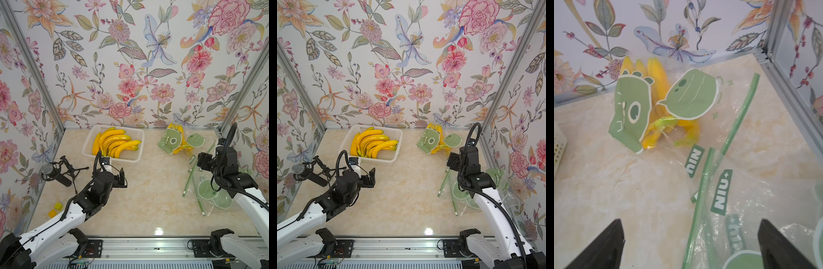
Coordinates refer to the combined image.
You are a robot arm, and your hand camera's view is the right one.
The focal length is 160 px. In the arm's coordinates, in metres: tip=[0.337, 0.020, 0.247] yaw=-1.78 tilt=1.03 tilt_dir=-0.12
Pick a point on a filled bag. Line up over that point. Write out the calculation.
Filled bag: pixel (630, 111)
Where the gripper would land: (712, 242)
Error right in the image ≈ -0.164 m
Error up in the image ≈ 0.226 m
Image right, in the arm's axes = (cos(yaw), sin(yaw)) = (cos(-1.78), sin(-1.78)) = (-0.208, -0.978)
Image up, in the arm's axes = (-sin(yaw), cos(yaw)) = (0.978, -0.208)
Move = error right · image right + error up · image up = -0.164 · (-0.208, -0.978) + 0.226 · (0.978, -0.208) = (0.255, 0.113) m
Target = tip + move = (0.337, 0.020) + (0.255, 0.113) = (0.592, 0.133) m
Distance to move = √(0.255² + 0.113²) = 0.279 m
Lined up already (within 0.02 m)? 0.279 ≥ 0.02, so no
